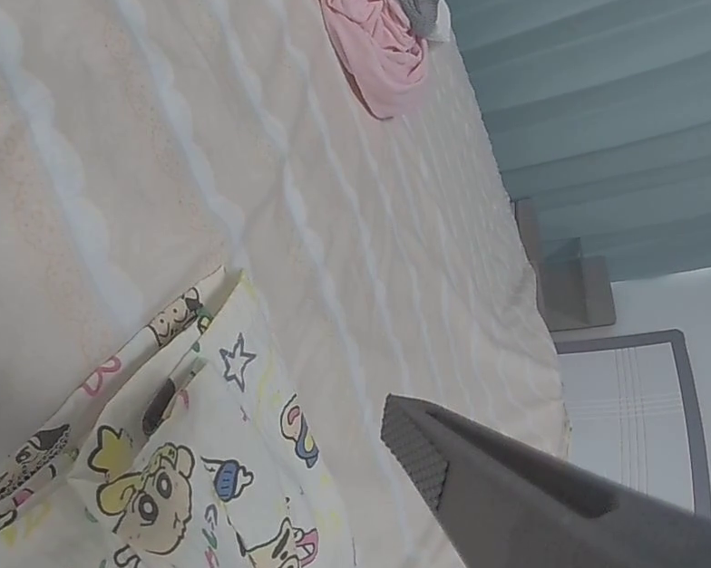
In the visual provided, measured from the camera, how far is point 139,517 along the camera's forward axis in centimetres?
14.0

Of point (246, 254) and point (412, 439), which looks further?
point (246, 254)

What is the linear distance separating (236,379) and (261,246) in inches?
3.32

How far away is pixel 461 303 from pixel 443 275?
0.239 ft

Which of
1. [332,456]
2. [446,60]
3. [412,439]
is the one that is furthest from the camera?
[446,60]

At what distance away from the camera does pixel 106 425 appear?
0.145 meters

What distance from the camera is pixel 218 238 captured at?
0.230 meters

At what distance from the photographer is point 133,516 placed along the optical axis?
138mm

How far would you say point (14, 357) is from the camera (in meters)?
0.131

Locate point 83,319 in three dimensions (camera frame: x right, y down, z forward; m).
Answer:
(-0.100, 0.017, 0.159)

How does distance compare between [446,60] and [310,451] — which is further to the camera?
[446,60]

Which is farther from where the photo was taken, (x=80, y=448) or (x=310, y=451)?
(x=310, y=451)

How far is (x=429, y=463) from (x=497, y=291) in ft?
2.943

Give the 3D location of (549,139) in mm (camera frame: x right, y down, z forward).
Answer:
(630, -419, 1489)

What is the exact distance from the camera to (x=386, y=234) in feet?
1.464

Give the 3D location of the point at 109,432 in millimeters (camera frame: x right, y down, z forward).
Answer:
(-79, 54, 145)

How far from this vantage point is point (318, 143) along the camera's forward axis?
0.344 metres

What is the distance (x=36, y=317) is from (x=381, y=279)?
313 millimetres

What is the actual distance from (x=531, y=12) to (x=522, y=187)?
608mm

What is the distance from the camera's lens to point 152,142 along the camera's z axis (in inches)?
7.61

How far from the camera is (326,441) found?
1.050 ft

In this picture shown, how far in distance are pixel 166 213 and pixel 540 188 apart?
166.8 cm

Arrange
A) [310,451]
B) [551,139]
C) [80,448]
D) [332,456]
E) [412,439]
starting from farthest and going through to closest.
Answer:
1. [551,139]
2. [332,456]
3. [310,451]
4. [80,448]
5. [412,439]
